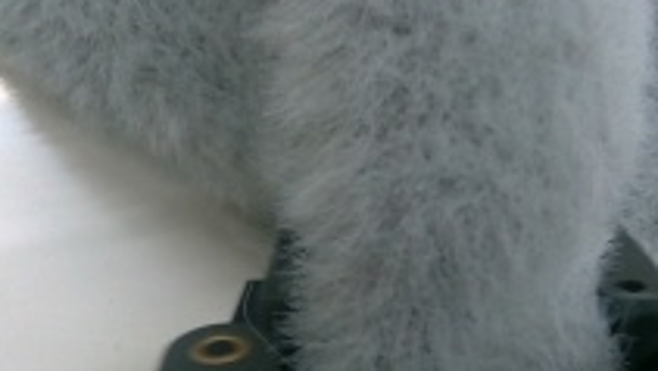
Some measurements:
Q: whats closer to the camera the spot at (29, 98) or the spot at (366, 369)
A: The spot at (366, 369).
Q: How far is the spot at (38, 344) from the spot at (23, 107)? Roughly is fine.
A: 41 mm.
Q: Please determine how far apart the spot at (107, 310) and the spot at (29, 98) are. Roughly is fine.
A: 38 mm.
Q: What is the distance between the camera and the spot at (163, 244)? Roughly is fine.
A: 119 mm.
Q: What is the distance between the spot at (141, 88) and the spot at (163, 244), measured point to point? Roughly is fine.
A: 29 mm.
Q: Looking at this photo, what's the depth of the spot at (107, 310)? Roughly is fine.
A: 124 mm.
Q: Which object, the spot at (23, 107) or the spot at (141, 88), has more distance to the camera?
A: The spot at (23, 107).
